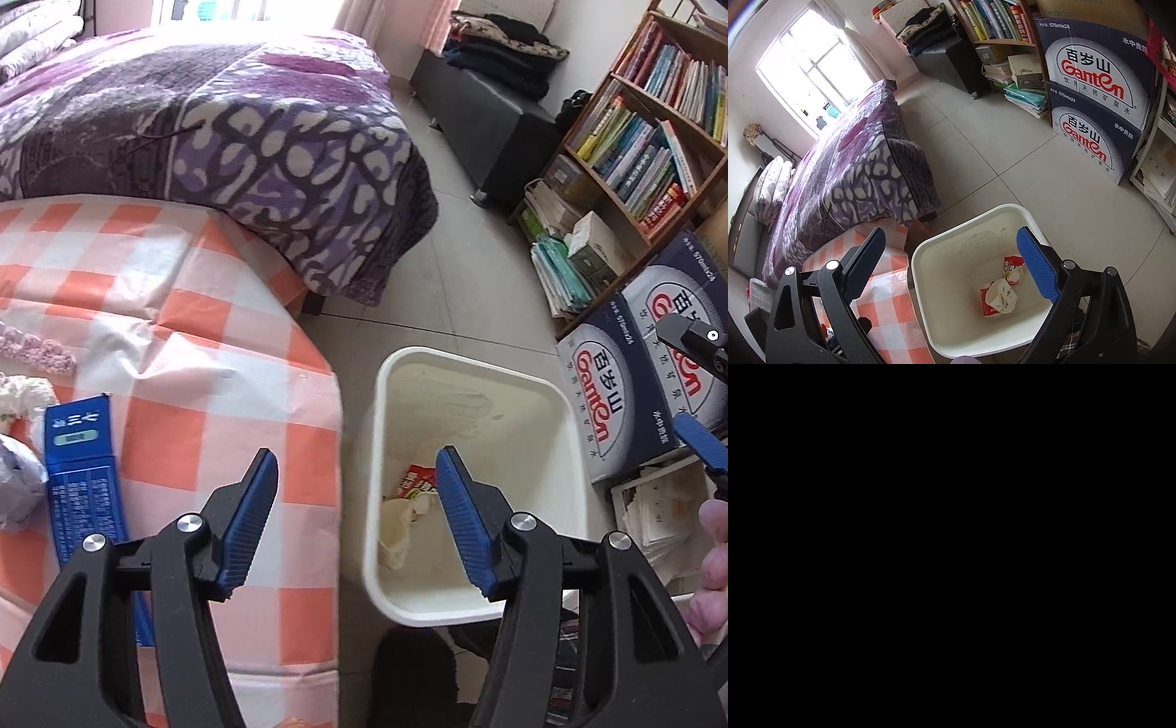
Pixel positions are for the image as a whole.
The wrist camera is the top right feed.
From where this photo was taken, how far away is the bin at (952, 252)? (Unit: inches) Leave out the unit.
13.3
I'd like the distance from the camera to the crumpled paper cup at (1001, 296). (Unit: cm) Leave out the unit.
33.8
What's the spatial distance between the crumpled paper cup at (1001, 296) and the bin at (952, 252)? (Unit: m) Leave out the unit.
0.176
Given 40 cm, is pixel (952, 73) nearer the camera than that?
nope
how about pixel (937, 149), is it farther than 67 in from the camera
nope
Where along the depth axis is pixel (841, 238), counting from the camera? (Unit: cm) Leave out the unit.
43.4
